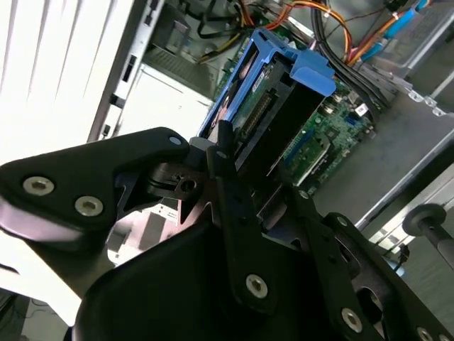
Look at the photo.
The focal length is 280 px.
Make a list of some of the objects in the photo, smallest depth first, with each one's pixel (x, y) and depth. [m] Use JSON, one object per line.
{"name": "green circuit board", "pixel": [256, 101], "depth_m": 0.133}
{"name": "blue cable connector", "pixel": [411, 13], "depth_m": 0.311}
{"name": "black cable bundle", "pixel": [375, 101], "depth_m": 0.360}
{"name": "black cable bundle", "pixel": [206, 17], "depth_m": 0.378}
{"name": "green circuit board", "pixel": [328, 136], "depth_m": 0.458}

